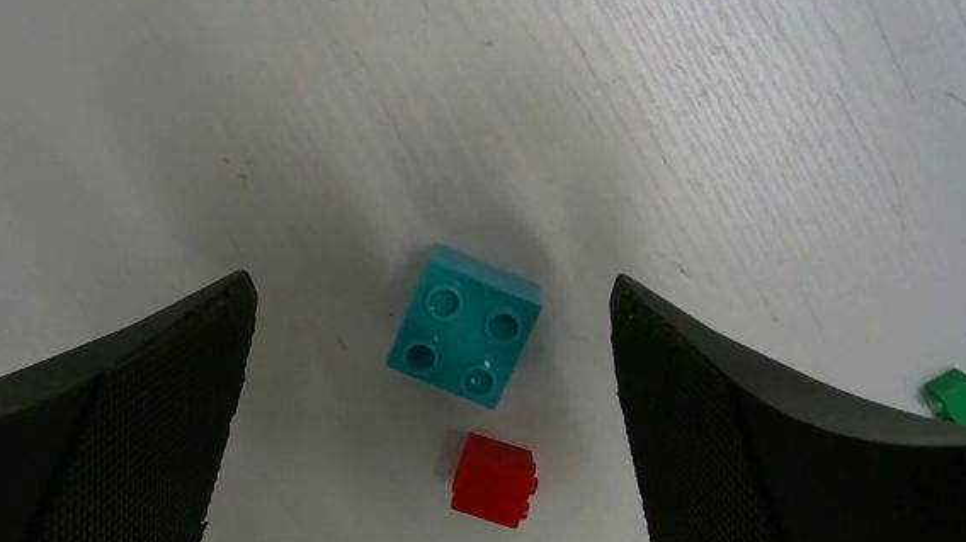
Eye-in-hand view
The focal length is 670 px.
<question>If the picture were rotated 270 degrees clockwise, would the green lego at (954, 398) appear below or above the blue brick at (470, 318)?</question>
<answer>above</answer>
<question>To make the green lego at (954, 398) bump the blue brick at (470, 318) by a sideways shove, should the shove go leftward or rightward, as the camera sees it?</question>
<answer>leftward</answer>
